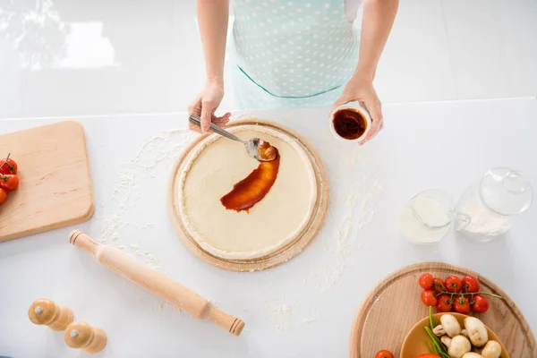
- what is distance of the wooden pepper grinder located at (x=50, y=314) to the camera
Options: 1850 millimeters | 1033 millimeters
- 1033 millimeters
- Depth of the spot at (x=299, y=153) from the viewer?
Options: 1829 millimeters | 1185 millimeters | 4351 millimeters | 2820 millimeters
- 1185 millimeters
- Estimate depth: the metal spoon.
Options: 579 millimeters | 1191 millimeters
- 1191 millimeters
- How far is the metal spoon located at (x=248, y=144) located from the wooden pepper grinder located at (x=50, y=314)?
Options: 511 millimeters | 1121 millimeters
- 511 millimeters
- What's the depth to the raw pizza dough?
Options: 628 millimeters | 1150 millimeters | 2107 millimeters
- 1150 millimeters
